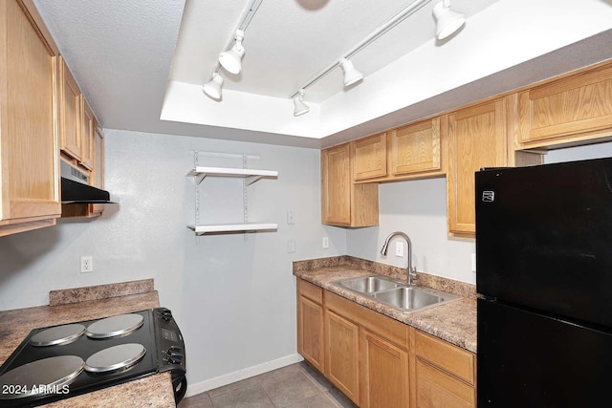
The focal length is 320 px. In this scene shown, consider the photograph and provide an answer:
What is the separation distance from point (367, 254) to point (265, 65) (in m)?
1.89

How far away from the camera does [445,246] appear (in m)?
2.27

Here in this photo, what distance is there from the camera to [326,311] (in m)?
2.58

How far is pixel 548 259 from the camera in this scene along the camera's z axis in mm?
1047

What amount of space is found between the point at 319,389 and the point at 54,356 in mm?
1952

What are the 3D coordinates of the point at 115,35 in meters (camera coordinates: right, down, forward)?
(-0.67, -0.59, 1.11)

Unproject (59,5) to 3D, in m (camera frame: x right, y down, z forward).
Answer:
(-0.74, -0.60, 0.94)

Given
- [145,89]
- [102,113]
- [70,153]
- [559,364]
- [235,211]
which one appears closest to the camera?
[559,364]

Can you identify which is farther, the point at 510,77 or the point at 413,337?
the point at 413,337

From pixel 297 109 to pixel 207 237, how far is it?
4.23 ft

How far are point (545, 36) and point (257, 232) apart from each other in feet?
7.56

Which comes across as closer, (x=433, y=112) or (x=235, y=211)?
(x=433, y=112)

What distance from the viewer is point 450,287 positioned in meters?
2.20

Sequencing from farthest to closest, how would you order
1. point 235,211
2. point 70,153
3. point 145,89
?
point 235,211
point 145,89
point 70,153

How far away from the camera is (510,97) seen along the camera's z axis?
1.61 metres

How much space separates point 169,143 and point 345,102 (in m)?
1.44

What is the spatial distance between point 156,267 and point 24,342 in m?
1.00

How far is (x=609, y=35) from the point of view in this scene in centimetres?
112

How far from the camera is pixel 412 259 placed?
8.27ft

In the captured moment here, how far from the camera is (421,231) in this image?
96.7 inches

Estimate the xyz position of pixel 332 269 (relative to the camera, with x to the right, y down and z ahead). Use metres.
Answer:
(0.25, 0.63, 3.02)

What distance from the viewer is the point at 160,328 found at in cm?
163

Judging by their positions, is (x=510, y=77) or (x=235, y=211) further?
(x=235, y=211)
